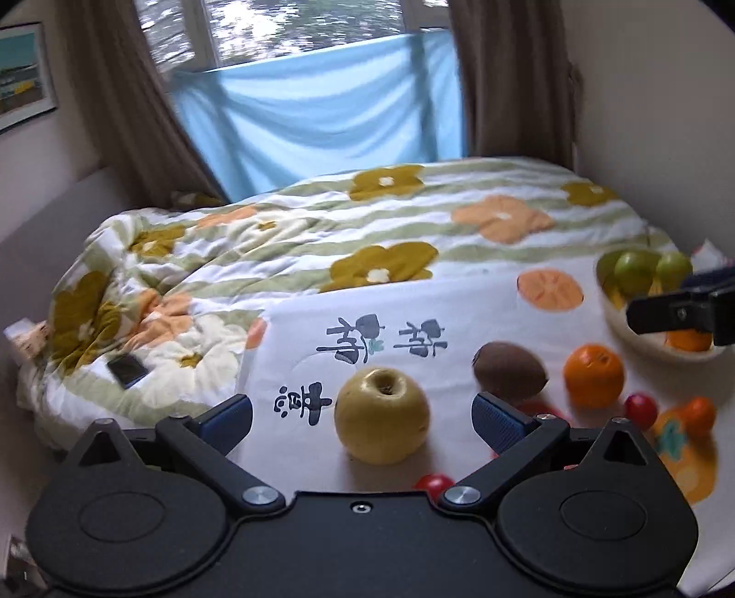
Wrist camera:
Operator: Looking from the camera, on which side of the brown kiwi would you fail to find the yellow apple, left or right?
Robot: right
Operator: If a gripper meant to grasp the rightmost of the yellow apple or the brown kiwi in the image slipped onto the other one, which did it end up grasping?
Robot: the yellow apple
